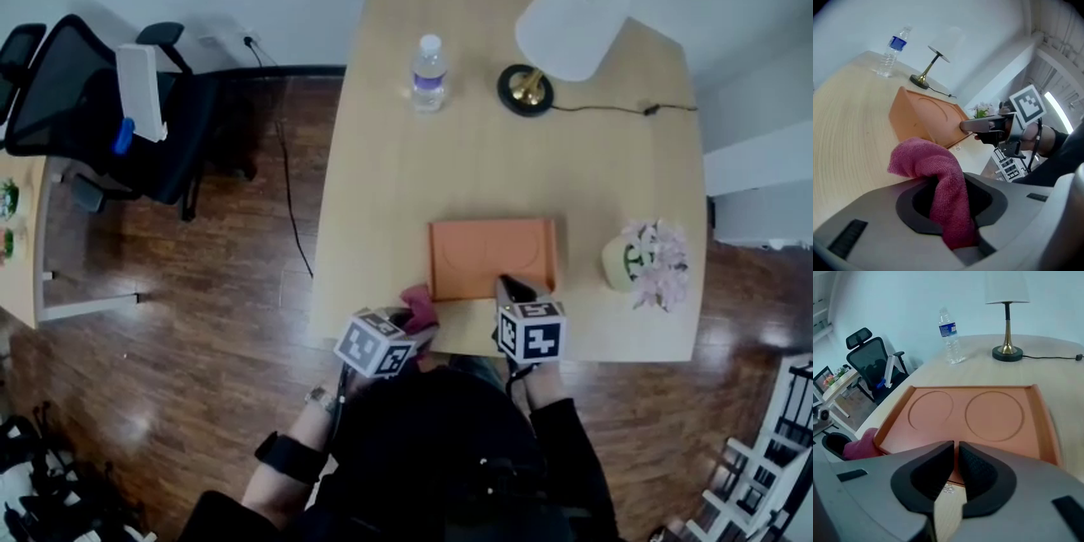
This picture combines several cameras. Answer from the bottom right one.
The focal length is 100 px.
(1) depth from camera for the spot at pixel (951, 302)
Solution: ~52.9 cm
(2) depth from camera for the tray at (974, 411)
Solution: ~14.1 cm
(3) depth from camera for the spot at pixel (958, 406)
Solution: ~15.0 cm
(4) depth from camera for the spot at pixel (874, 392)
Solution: ~115.2 cm
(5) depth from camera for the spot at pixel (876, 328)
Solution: ~103.9 cm
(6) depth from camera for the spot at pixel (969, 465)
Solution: ~9.0 cm
